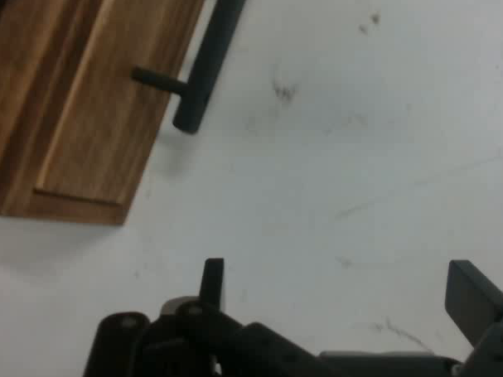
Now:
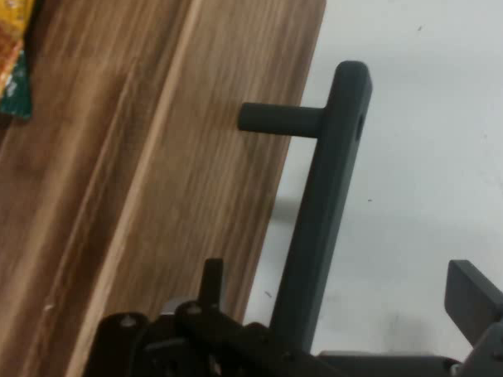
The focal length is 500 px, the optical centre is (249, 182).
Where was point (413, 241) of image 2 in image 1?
[294, 20]
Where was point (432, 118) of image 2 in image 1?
out of view
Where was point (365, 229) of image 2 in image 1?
[266, 11]
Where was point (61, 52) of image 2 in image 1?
out of view
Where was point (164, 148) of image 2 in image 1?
out of view
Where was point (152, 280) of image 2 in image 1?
[135, 1]
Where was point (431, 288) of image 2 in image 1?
[299, 48]
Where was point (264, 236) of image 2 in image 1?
[200, 11]
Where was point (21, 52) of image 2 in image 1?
out of view
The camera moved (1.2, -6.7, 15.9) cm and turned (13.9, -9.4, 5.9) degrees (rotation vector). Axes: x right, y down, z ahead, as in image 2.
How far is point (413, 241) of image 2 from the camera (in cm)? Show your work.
Match in image 1: (294, 20)
Lens distortion: small
Corrected for the turn = (294, 20) rotated by (-13.9, 9.4, -5.9) degrees = (364, 136)
Disparity in y = 136 - 241 = -105 px
Pixels from centre = 136 - 182 = -46 px
Depth = (focal length * move down - pixels from centre * move ahead) / disparity = (500 * (-6.7) - (-46) * 15.9) / (-105) = (-3350 - (-731.4)) / (-105) = -2618.6 / (-105) = 24.9 cm
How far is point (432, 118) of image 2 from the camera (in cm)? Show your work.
Match in image 1: out of view, so can't triangulate
Depth ~ 26.8 cm
